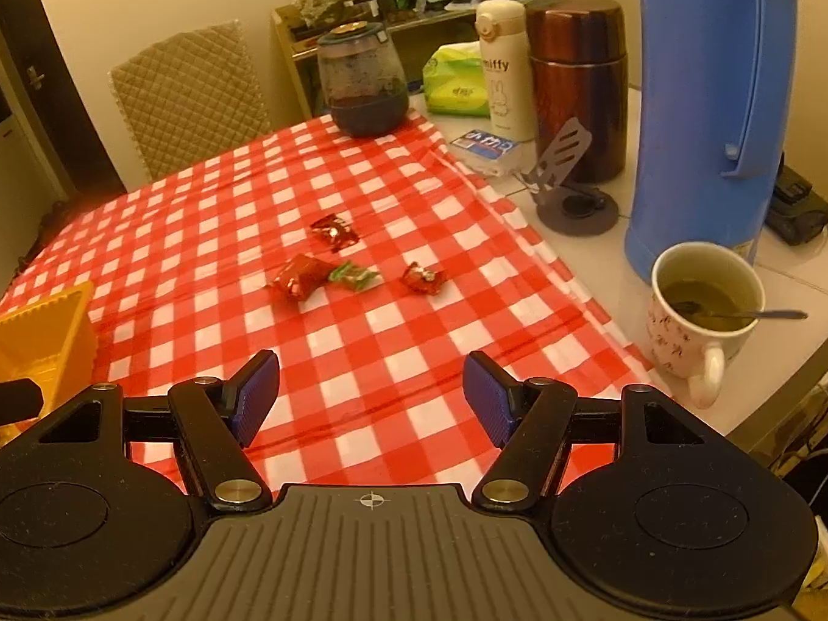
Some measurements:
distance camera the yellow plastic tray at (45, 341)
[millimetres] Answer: 444 millimetres
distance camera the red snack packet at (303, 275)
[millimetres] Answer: 425 millimetres
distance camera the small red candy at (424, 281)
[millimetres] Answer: 396 millimetres
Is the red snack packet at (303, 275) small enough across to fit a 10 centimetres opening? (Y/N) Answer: Y
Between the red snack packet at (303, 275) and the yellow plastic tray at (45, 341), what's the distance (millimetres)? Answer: 345 millimetres
